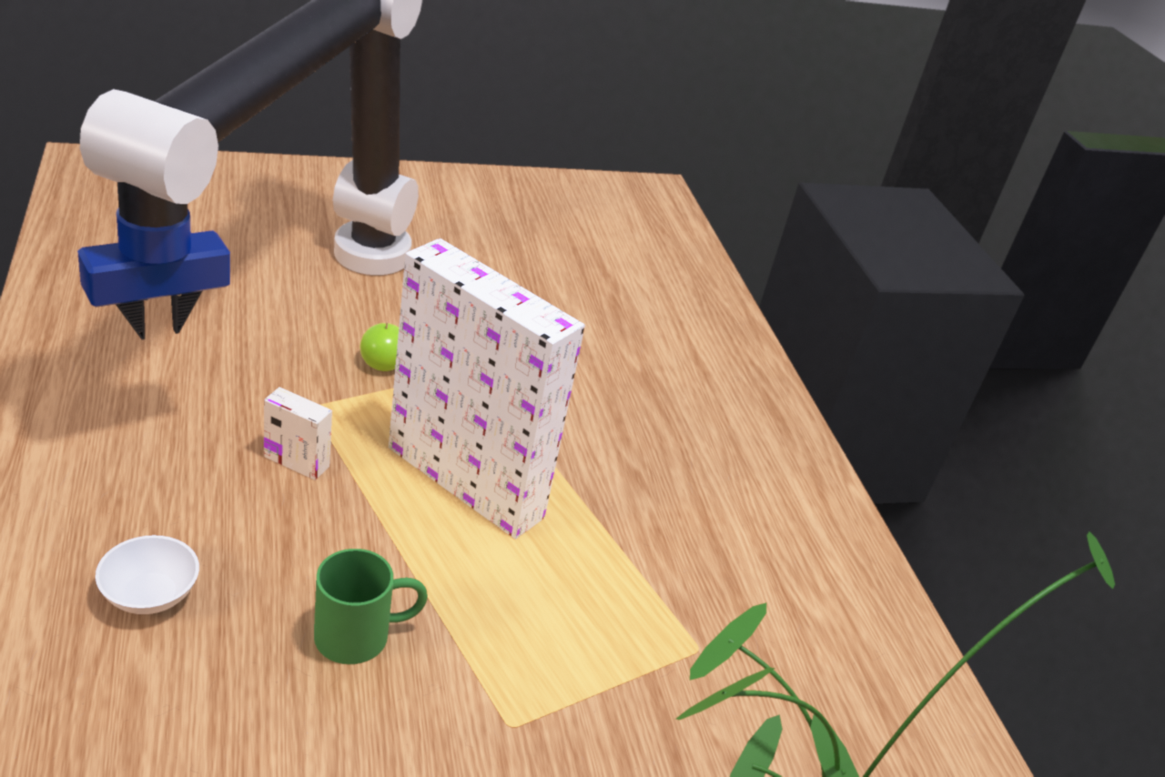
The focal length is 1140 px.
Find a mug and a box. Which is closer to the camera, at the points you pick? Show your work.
Mug: pixel (360, 621), depth ≈ 108.0 cm
Box: pixel (297, 433), depth ≈ 127.8 cm
Depths: 108.0 < 127.8
Closer to the camera: mug
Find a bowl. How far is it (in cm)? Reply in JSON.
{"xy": [147, 574], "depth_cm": 115.5}
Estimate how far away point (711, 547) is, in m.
1.333
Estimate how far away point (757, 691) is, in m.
0.752
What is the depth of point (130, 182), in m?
1.082
